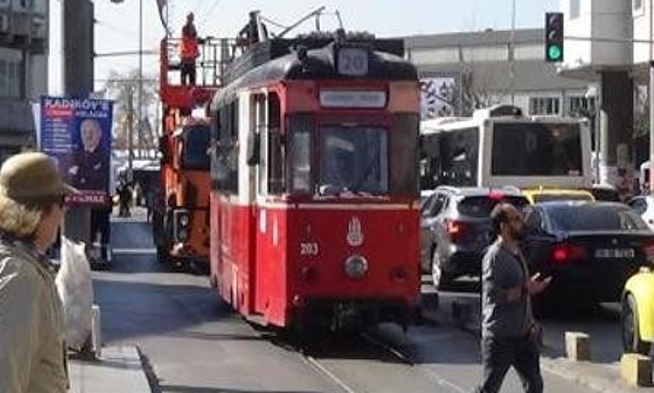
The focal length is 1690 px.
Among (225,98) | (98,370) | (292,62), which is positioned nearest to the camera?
(98,370)

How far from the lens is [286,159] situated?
18.3 metres

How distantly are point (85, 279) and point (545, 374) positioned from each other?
4.81 meters

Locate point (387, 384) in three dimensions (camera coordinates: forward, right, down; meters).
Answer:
(16.38, 0.58, 1.82)

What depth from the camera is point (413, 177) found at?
1849 cm

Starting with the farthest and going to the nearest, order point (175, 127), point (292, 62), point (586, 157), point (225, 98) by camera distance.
point (586, 157) > point (175, 127) > point (225, 98) > point (292, 62)

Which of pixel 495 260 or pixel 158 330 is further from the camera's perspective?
pixel 158 330

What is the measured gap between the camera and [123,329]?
848 inches

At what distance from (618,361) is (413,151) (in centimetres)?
315

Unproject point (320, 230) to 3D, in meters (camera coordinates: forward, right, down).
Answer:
(18.24, -0.07, 0.36)

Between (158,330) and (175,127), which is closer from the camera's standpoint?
(158,330)

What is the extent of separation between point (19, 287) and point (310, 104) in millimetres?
13217

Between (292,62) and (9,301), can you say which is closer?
(9,301)

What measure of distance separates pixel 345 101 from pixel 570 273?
19.1 feet

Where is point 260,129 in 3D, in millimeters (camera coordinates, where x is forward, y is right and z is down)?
(18930, -746, -754)

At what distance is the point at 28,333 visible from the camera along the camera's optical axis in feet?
16.7

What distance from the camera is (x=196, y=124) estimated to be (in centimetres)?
3032

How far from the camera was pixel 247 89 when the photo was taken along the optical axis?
19.9 meters

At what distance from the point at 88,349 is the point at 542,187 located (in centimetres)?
2018

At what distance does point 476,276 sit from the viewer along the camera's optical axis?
1120 inches

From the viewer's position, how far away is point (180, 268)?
34.0 meters

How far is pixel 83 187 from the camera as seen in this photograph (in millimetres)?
18252

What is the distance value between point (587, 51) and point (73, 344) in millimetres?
59820
